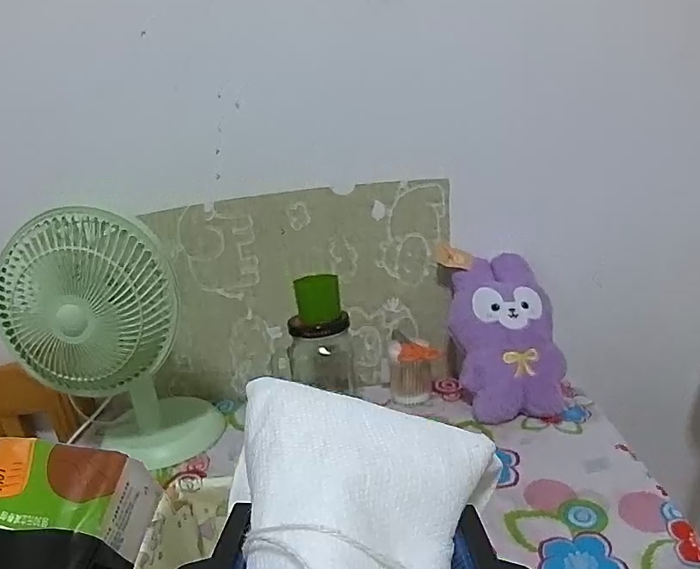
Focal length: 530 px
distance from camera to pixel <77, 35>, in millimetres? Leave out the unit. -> 620
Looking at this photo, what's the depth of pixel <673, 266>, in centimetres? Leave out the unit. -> 71.1
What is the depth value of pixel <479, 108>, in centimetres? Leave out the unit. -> 66.4
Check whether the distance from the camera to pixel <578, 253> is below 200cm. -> yes
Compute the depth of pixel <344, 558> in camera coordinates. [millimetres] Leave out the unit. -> 92
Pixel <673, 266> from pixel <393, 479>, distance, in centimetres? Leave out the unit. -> 78.3
